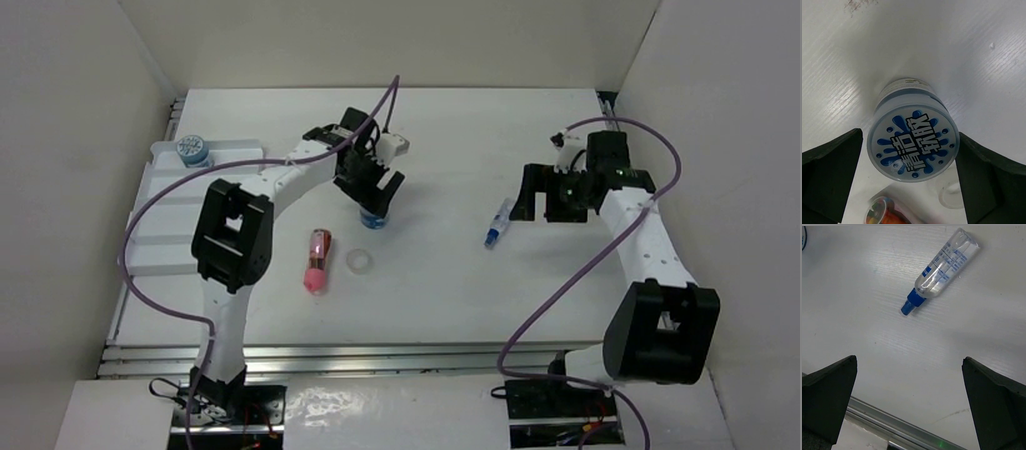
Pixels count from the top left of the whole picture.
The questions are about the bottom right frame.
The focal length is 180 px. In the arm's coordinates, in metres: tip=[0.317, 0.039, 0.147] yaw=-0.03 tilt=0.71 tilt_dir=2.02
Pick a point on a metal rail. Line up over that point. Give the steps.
Metal rail: pixel (880, 422)
Spot straight below the gripper: (946, 328)
Gap right in the picture ~ -0.132 m
Gap up in the picture ~ -0.210 m
Picture right, in the arm's axes = (cos(yaw), sin(yaw)) = (cos(-0.03), sin(-0.03)) = (1.000, -0.030)
Picture up, in the arm's axes = (-sin(yaw), cos(yaw)) = (0.030, 1.000)
Move = gap right * picture right + gap up * picture up = -0.132 * (1.000, -0.030) + (-0.210) * (0.030, 1.000) = (-0.138, -0.206) m
New position = tip + move = (0.317, 0.039) + (-0.138, -0.206) = (0.179, -0.167) m
Distance to move = sqrt((-0.138)**2 + (-0.206)**2) = 0.248 m
Lined up already (within 0.02 m)? 0.248 >= 0.02, so no
